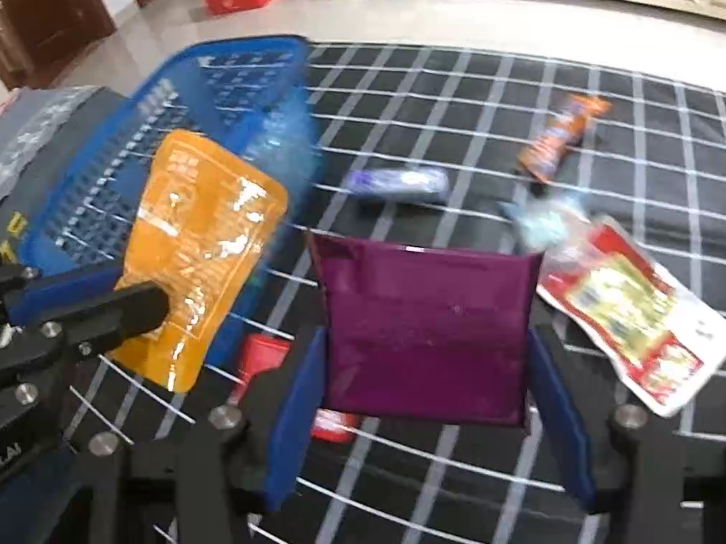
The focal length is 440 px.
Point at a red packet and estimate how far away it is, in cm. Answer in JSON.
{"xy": [661, 338], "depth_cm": 25.6}
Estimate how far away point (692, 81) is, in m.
1.094
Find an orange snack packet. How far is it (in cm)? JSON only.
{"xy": [208, 219], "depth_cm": 14.8}
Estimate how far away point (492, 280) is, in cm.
11.7
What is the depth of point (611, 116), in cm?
40.4
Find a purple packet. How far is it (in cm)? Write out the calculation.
Location: (426, 328)
Opposite edges: (410, 417), (425, 249)
Size in pixels = sqrt((425 - 410)^2 + (417 - 249)^2) = 169 px
Actual size: about 4.6 cm
Distance = focal length * actual size / size in pixels = 440 * 4.6 / 169 = 12.0 cm
